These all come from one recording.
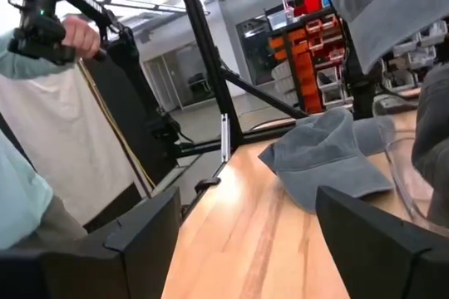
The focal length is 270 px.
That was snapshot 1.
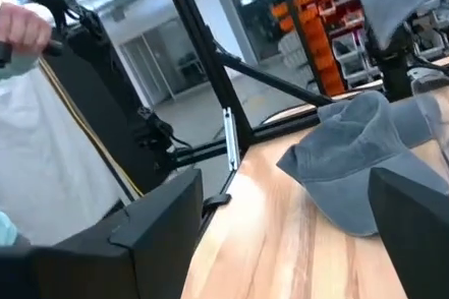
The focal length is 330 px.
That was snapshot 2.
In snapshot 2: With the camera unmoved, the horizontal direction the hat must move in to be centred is left.
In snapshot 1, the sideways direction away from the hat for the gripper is left.
